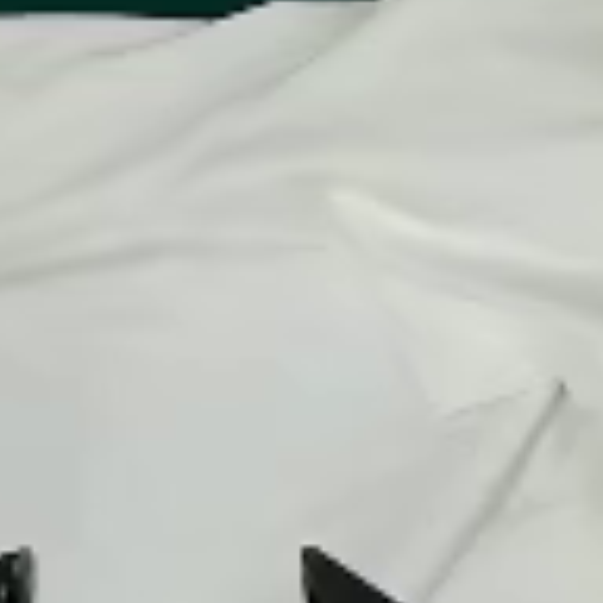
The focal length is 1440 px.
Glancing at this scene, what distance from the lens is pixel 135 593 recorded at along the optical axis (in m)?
0.458

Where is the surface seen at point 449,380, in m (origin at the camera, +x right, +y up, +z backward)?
(0.044, -0.024, -0.444)

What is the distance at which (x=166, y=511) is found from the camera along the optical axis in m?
0.460

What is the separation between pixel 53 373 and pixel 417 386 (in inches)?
4.77

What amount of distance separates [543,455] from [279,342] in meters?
0.087

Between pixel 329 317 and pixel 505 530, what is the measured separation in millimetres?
84

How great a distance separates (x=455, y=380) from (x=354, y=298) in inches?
1.57

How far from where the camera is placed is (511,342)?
0.439 m

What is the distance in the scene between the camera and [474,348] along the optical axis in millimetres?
443

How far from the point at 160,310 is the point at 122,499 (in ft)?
0.206

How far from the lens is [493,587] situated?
16.95 inches

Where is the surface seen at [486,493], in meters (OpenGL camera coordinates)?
(0.054, -0.057, -0.435)

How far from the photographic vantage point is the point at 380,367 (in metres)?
0.450

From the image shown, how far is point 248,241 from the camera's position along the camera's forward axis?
18.29 inches

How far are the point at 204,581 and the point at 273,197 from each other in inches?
4.87

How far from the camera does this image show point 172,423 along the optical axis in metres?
0.464

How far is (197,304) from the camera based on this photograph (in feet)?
1.533

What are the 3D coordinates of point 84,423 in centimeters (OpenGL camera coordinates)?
(-7.1, -4.0, -47.1)
